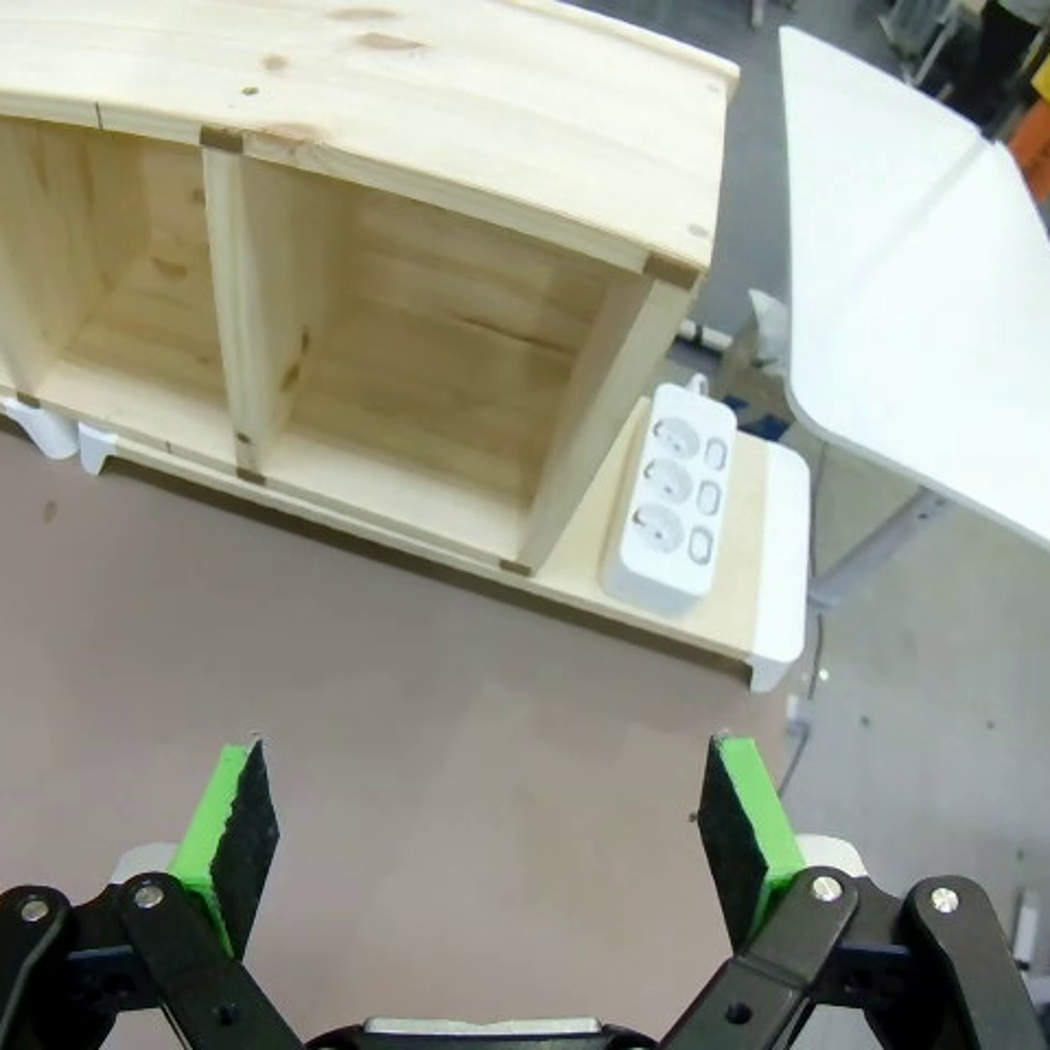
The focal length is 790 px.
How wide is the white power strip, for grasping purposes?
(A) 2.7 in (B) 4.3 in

(A) 2.7 in

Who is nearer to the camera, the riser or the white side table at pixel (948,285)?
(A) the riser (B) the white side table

(A) the riser

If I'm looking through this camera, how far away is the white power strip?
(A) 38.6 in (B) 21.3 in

(B) 21.3 in

